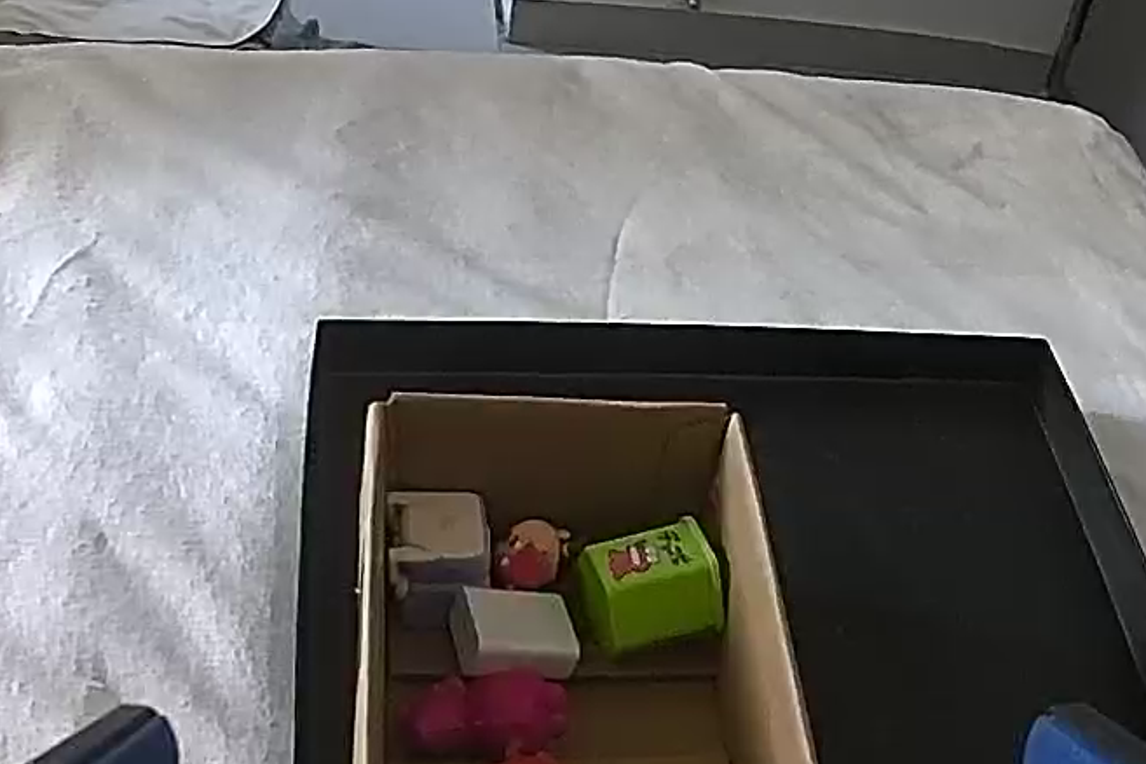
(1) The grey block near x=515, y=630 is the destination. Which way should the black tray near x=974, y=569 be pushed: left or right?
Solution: left
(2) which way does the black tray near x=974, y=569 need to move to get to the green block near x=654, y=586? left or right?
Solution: left
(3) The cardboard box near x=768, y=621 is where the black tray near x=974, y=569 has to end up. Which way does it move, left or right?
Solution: left
